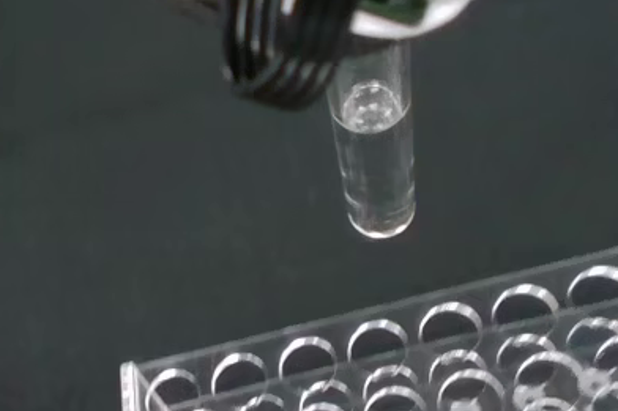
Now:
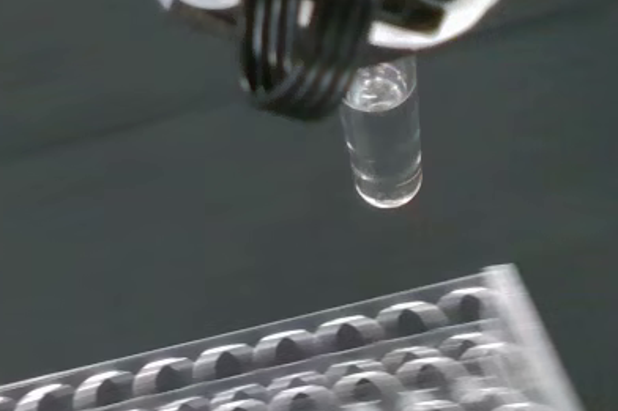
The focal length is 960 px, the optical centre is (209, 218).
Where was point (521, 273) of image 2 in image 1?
out of view
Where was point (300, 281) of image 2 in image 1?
[563, 218]
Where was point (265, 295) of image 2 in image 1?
[522, 235]
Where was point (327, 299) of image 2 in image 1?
[600, 238]
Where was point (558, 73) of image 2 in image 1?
out of view
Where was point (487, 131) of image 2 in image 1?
out of view
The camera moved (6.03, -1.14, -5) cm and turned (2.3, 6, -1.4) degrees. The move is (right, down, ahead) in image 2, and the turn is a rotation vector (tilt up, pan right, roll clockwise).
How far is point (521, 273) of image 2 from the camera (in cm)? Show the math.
In image 1: out of view, so can't triangulate
Depth by eye ≈ 44.8 cm
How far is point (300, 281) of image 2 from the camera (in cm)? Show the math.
In image 1: (563, 218)
Lens distortion: small
Without the rotation = (563, 218) rotated by (-2.3, -6, 1.4) degrees = (452, 263)
Shift in x = 452 − 300 = 152 px
Pixels from centre = 452 − 209 = 243 px
Depth = (focal length × move right − pixels from centre × move ahead) ÷ shift = (960 × 6.03 − 243 × (-5)) ÷ 152 = (5788.8 − (-1215)) ÷ 152 = 7003.8 ÷ 152 = 46.1 cm
